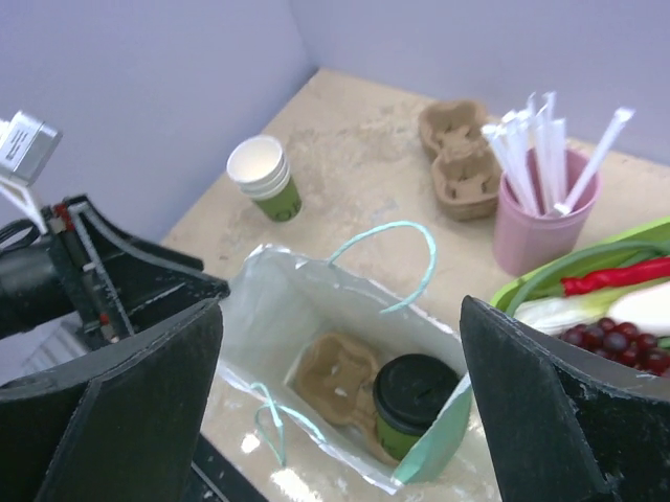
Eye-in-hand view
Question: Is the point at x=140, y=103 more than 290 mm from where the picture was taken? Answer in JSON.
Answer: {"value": true}

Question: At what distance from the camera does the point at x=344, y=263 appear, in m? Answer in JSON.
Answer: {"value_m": 0.660}

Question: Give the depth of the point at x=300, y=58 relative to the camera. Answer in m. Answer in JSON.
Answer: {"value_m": 0.913}

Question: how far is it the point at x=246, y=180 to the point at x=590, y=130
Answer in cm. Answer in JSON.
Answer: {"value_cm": 54.0}

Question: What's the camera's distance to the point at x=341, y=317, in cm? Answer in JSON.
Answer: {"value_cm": 48.7}

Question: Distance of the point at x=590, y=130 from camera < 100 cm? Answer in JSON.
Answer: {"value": true}

